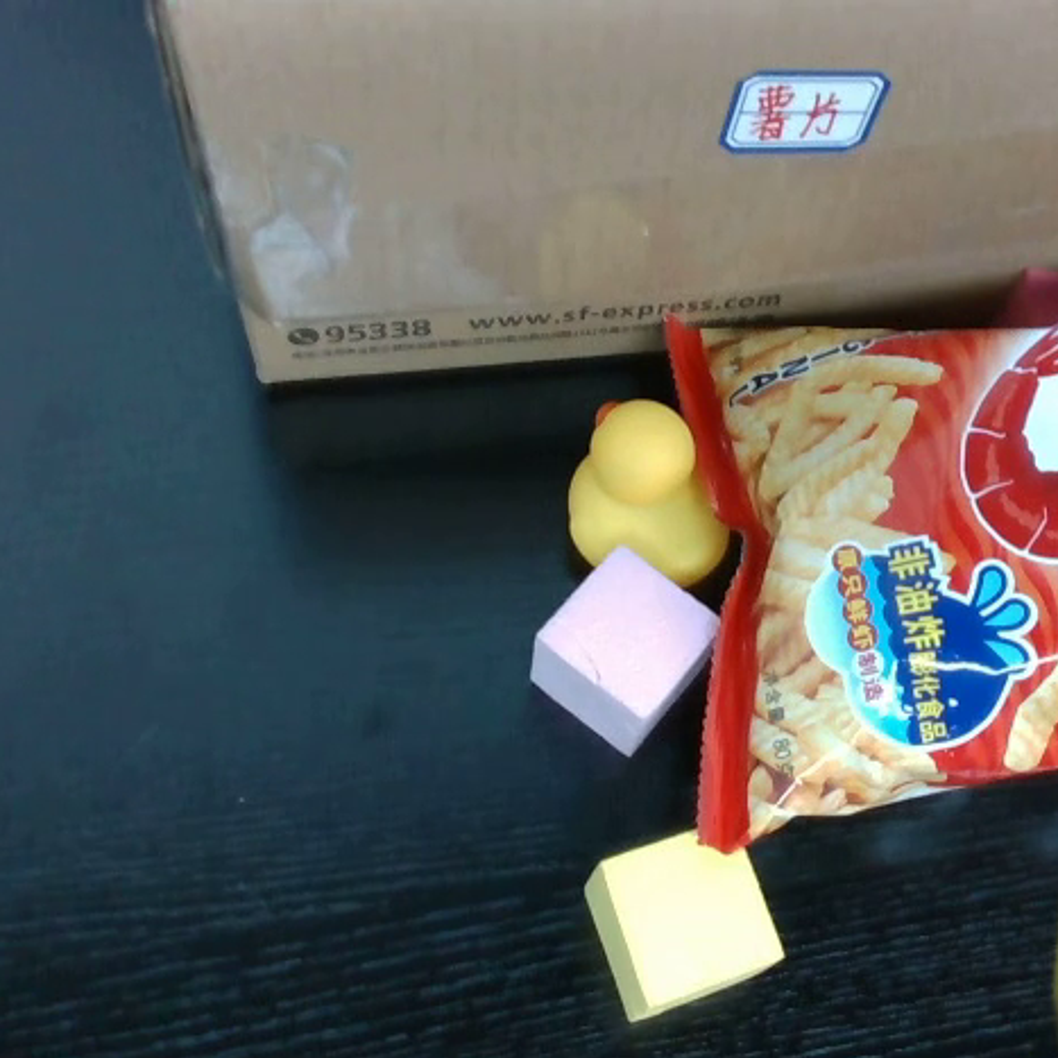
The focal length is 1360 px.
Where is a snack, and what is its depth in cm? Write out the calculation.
Position in the image: (1043, 549)
Opposite edges: (1004, 331), (1055, 765)
Size in pixels = √((1055 - 1004)² + (765 - 331)²) = 437 px
Physical size ≈ 11.1 cm
Depth = focal length × physical size / size in pixels = 1360 × 11.1 / 437 = 34.5 cm
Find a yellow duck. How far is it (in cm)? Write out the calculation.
Position in the image: (635, 492)
Opposite edges: (638, 556), (672, 411)
Size in pixels = √((672 - 638)² + (556 - 411)²) = 149 px
Physical size ≈ 4.3 cm
Depth = focal length × physical size / size in pixels = 1360 × 4.3 / 149 = 39.2 cm
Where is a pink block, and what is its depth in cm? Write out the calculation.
Position in the image: (619, 651)
Opposite edges: (571, 710), (674, 583)
Size in pixels = √((674 - 571)² + (710 - 583)²) = 164 px
Physical size ≈ 4.7 cm
Depth = focal length × physical size / size in pixels = 1360 × 4.7 / 164 = 39.0 cm
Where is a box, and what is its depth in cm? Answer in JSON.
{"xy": [449, 182], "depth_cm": 34.2}
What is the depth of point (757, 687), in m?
0.344
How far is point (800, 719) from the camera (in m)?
0.333
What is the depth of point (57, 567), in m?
0.391
